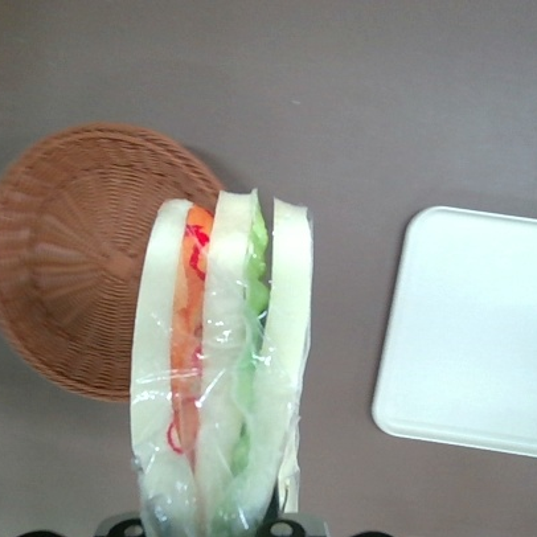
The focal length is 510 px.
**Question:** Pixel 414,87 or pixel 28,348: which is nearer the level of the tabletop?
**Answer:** pixel 414,87

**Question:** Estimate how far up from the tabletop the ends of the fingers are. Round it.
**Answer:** 43 centimetres

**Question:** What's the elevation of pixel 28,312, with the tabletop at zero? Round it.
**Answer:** 3 centimetres

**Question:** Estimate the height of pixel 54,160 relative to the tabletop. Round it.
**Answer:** 4 centimetres

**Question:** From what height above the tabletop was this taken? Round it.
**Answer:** 58 centimetres

